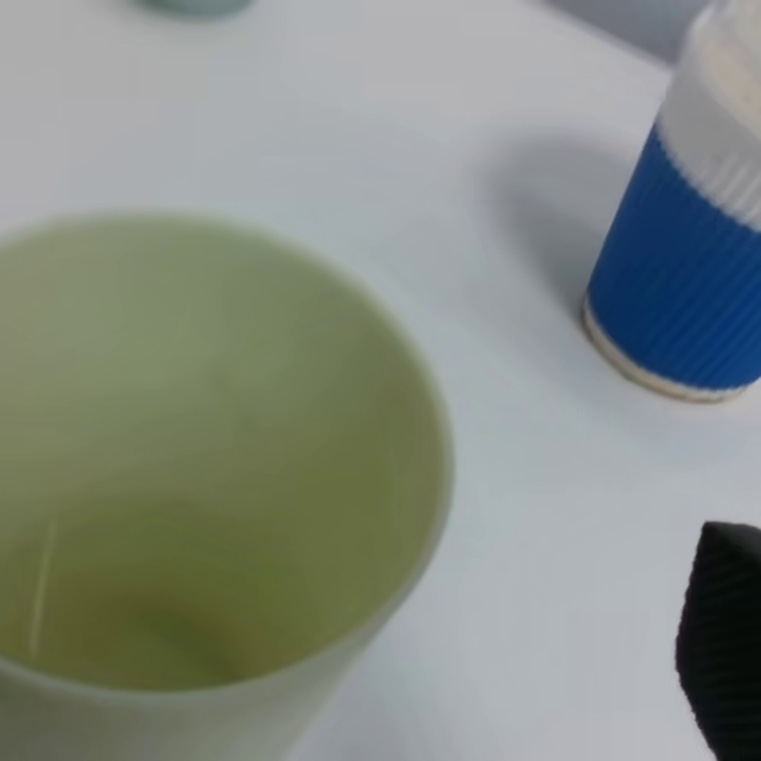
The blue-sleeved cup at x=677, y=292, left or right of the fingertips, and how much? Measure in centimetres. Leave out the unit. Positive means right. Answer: 10.6
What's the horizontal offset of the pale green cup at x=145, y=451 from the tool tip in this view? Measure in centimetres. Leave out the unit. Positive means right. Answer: -2.4
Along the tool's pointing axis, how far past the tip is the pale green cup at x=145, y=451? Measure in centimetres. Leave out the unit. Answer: 5.3
